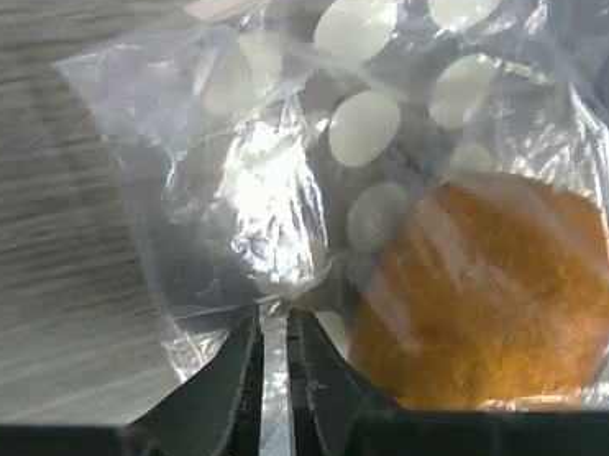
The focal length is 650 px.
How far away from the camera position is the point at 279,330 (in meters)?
0.149

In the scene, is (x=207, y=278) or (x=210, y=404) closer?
(x=210, y=404)

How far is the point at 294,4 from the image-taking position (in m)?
0.124

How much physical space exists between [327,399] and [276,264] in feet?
0.179

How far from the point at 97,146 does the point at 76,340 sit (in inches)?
1.63

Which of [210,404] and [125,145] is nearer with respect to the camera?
[210,404]

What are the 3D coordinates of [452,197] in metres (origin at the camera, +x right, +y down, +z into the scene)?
(0.033, -0.007, 0.146)

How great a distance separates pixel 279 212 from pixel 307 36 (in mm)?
37

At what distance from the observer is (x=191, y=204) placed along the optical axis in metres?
0.130

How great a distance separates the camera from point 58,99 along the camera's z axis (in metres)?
0.109

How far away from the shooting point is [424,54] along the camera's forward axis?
143 mm

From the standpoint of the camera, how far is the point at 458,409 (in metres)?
0.129

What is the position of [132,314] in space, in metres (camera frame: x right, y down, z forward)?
(-0.036, 0.018, 0.134)

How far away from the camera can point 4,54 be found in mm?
102

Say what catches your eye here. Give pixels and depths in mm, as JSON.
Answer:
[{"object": "bag", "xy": [261, 174], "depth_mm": 134}]

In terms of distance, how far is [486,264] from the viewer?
0.448 feet

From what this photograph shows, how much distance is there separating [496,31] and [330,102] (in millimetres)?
46
